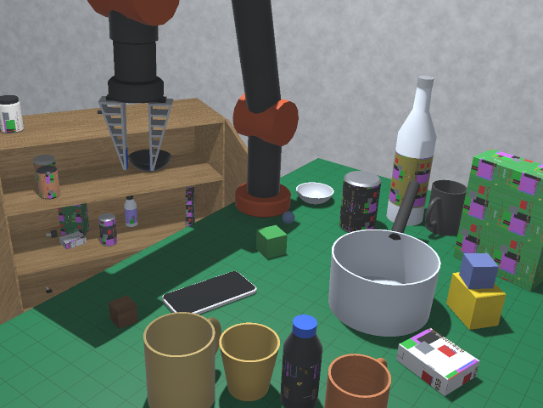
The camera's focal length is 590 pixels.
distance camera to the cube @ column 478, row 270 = 907 millimeters.
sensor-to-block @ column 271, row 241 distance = 1084 millimeters.
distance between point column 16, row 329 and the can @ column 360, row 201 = 646 millimeters.
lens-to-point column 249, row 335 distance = 804 millimeters.
